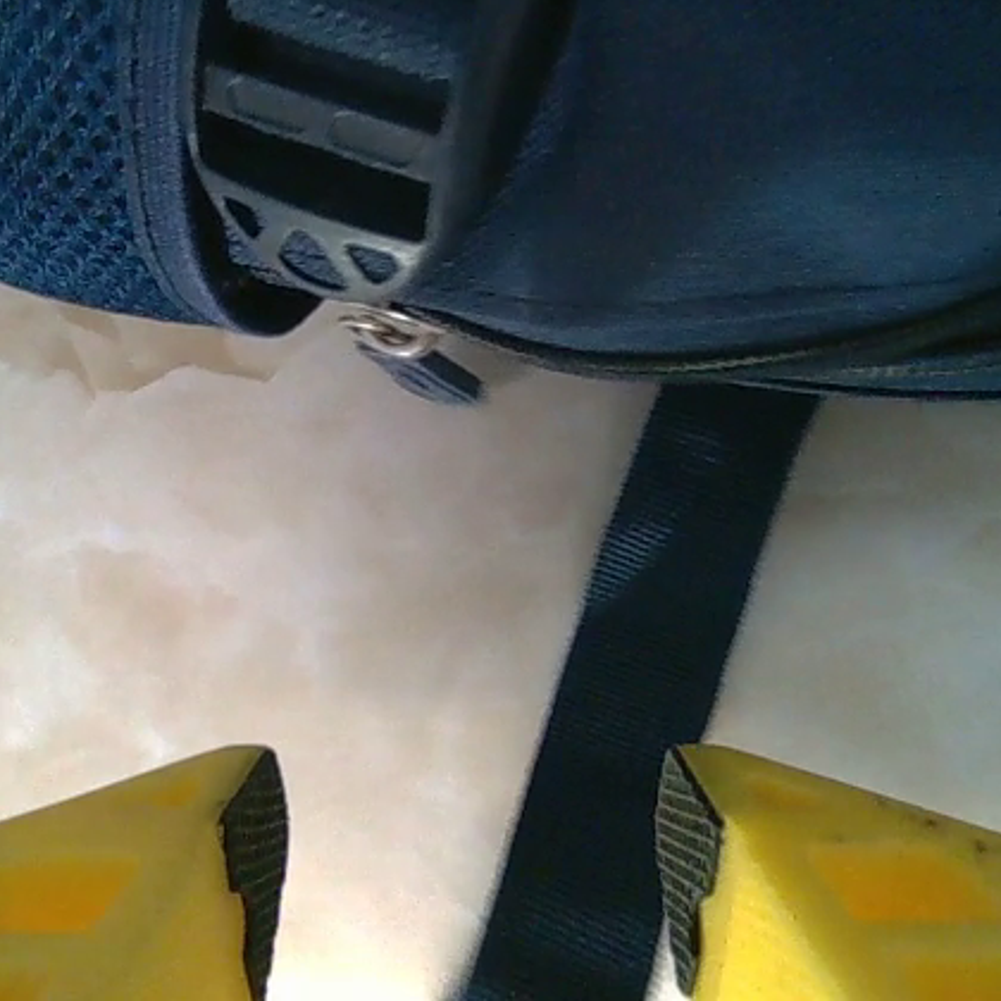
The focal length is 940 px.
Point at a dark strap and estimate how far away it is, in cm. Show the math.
Position in the image: (658, 599)
Edges: (560, 674), (708, 720)
Size in the image = √((708 − 560)² + (720 − 674)²) = 155 px
Actual size ≈ 2.4 cm
Distance from the camera = focal length × actual size / size in the image = 940 × 2.4 / 155 = 14.6 cm
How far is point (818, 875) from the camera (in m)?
0.068
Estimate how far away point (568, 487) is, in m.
0.155
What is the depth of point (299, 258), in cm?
9.8
